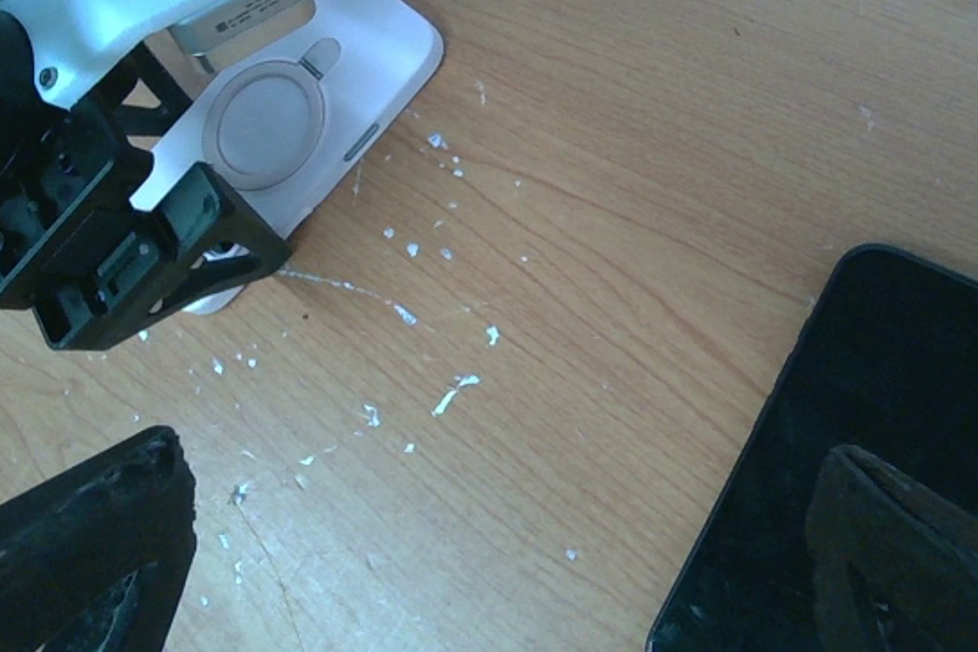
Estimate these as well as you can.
Query: Measured only along the gripper's pointing direction, how far away from the fingertips is the dark phone near 917,364?
Result: roughly 9.1cm
Query: how far left or right do the fingers have to go to be in line with the dark phone near 917,364
Result: right: 11.9cm
